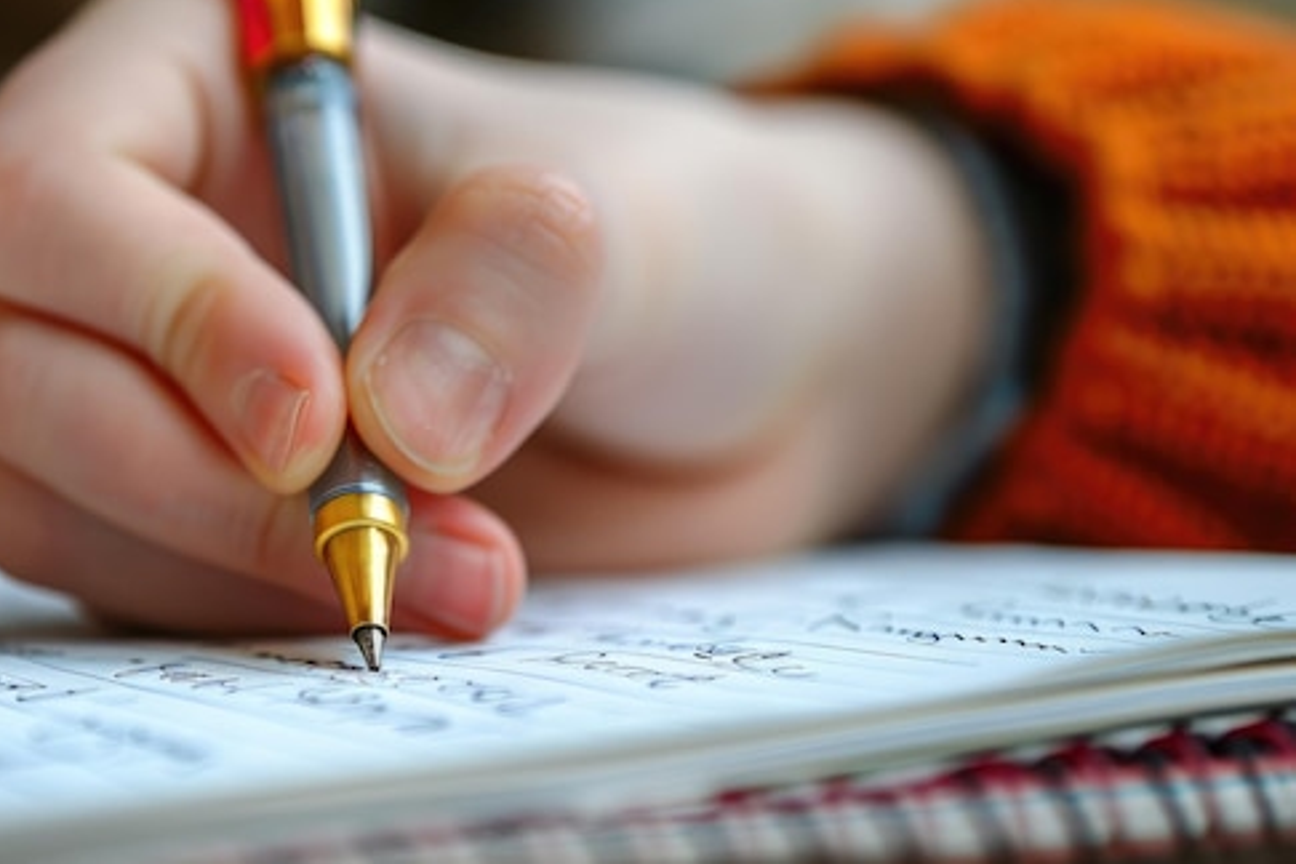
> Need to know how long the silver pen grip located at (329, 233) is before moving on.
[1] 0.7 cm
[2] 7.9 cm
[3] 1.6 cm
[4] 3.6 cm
4
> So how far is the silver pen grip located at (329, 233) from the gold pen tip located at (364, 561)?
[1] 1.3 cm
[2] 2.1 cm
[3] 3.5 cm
3
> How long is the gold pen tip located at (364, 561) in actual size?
1.3 cm.
